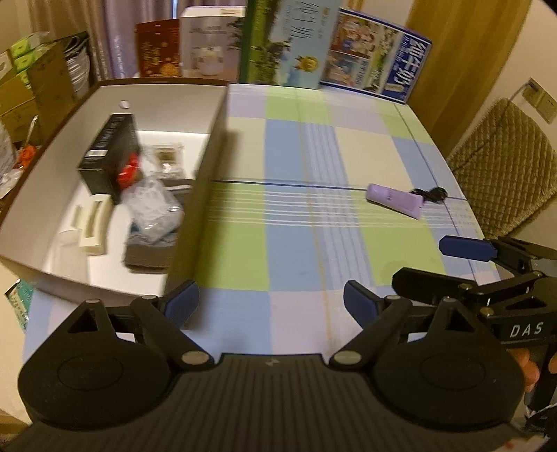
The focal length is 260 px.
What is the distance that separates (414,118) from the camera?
61.0cm

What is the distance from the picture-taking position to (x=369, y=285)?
0.326 m

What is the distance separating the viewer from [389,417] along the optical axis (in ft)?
0.125

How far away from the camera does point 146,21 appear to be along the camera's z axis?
100.6 cm

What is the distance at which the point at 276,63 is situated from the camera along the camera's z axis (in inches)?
20.72

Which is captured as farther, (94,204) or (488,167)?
(488,167)

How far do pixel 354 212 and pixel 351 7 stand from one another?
0.955 meters

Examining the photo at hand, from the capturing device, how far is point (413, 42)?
476 mm

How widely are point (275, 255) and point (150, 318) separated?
10.31 inches

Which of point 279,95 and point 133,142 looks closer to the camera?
point 133,142

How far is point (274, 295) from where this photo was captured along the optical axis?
303 millimetres

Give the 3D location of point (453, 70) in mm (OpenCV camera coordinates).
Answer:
(628, -519, 619)

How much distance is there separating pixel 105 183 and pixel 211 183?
5.93 inches

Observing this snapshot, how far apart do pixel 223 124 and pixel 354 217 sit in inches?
9.82

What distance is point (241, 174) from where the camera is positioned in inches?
16.00

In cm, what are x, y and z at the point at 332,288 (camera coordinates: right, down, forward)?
(7.8, 8.8, 31.6)

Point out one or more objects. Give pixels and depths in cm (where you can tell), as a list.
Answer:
- checked worktop [299,243]: 35.0 cm
- purple tube [395,200]: 39.7 cm
- brown box [195,194]

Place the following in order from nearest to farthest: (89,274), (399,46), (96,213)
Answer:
(89,274) → (96,213) → (399,46)
